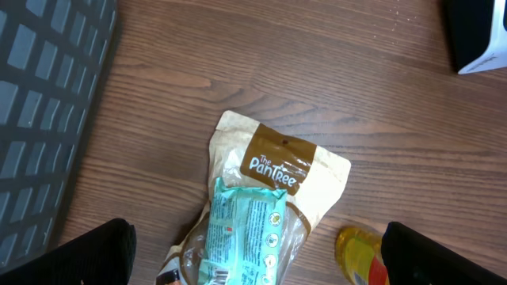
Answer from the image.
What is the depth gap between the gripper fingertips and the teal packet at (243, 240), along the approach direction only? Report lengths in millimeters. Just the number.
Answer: 106
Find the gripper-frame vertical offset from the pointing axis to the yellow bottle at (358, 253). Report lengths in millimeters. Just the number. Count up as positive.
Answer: -138
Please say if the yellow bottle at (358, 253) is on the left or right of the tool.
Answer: right
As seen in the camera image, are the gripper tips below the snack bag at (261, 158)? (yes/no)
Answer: Yes
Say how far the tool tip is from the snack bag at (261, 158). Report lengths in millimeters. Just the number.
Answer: 175
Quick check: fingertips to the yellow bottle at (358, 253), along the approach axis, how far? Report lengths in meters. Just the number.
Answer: 0.110
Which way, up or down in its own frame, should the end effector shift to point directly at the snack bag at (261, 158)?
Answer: down
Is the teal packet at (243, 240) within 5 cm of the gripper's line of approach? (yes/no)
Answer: No
